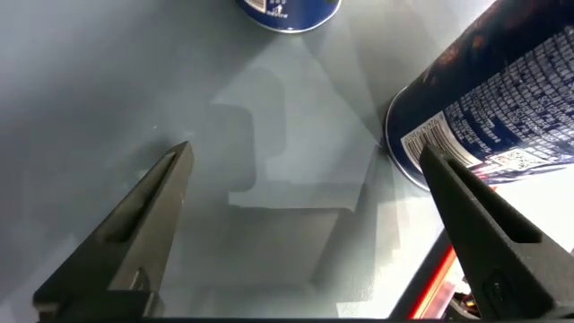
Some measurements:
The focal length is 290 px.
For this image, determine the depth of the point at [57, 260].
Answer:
It's about 0.127 metres away.
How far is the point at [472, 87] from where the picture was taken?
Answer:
Somewhere near 0.094 metres.
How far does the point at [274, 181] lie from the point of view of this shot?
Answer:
Depth: 0.142 metres.
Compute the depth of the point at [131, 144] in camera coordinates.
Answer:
I'd say 0.142 metres.
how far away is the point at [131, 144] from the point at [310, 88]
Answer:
Straight line: 0.094 metres.
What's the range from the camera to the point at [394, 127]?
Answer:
Roughly 0.143 metres from the viewpoint.
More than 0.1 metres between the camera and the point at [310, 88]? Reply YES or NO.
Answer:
YES
